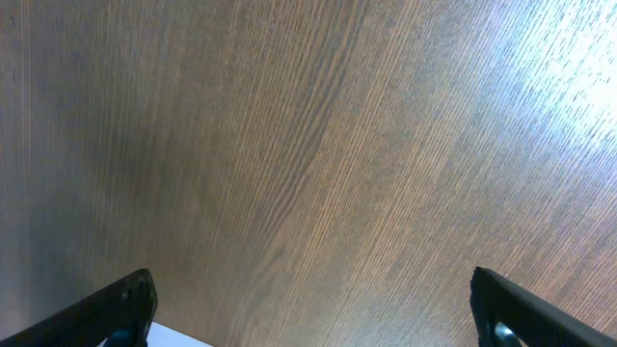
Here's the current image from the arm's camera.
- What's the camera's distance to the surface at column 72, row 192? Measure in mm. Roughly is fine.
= 322
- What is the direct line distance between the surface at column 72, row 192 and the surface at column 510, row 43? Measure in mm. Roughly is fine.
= 416
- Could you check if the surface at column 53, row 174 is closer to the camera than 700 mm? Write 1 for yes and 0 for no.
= 1
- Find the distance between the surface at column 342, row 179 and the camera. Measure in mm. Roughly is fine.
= 269
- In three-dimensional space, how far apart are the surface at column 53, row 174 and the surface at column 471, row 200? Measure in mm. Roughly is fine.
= 403
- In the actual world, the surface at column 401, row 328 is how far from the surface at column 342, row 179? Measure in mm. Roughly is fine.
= 162
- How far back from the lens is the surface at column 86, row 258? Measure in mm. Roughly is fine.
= 345
